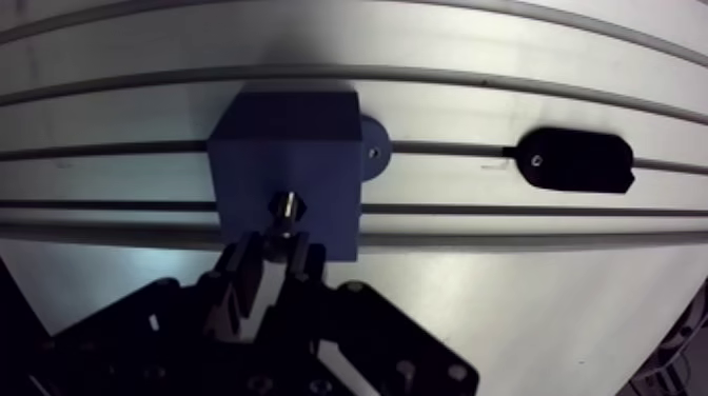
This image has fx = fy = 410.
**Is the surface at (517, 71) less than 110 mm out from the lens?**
No.

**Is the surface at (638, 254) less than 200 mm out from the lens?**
No.

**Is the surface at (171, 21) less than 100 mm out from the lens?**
No.

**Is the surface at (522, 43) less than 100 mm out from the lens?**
No.

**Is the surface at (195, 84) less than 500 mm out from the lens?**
Yes.

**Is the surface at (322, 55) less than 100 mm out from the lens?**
No.

